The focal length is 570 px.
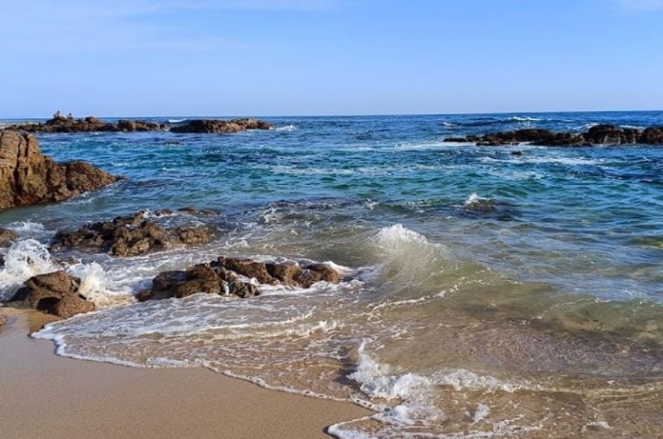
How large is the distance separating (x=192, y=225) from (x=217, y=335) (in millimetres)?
5814

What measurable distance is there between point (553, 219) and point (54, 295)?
953 cm

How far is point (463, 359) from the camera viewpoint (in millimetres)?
5418

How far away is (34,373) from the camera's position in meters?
5.21

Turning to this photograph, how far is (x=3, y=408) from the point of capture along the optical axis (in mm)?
4539

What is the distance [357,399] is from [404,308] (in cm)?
245

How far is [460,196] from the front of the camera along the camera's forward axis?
587 inches

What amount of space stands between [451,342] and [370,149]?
25.7 meters

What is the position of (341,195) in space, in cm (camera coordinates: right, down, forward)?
(27, -65, 1560)

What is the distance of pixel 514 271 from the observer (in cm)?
812

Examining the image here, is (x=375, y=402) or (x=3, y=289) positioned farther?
(x=3, y=289)

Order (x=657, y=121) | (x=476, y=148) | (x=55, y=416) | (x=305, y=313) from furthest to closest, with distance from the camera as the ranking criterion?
(x=657, y=121)
(x=476, y=148)
(x=305, y=313)
(x=55, y=416)

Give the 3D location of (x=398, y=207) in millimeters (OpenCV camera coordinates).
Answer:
(1609, -280, 13625)

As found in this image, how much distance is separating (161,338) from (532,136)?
3385 cm

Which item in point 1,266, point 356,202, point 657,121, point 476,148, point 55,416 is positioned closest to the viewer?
point 55,416

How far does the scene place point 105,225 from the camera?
1105cm

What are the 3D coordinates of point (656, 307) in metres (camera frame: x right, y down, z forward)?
(3.81, 1.03, 6.65)

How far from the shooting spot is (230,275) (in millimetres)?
7906

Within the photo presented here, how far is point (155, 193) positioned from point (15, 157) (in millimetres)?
3699

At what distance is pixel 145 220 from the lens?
11.5 metres

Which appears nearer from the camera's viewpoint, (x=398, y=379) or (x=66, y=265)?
(x=398, y=379)

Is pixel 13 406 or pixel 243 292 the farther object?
pixel 243 292

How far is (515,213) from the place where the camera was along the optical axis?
12641mm
